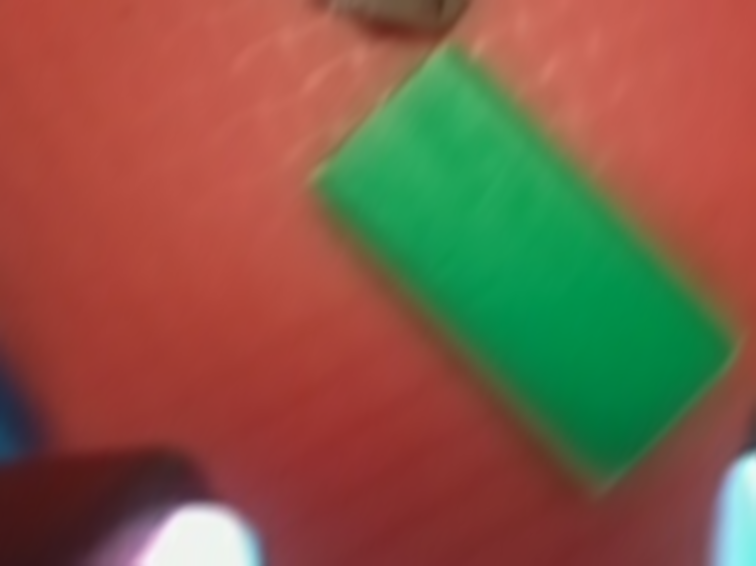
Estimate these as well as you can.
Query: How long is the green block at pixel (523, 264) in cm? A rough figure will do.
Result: Approximately 6 centimeters.
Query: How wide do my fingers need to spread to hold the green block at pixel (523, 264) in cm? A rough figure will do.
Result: Around 3 centimeters across.
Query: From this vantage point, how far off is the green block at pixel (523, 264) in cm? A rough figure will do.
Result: Its depth is about 14 centimeters.
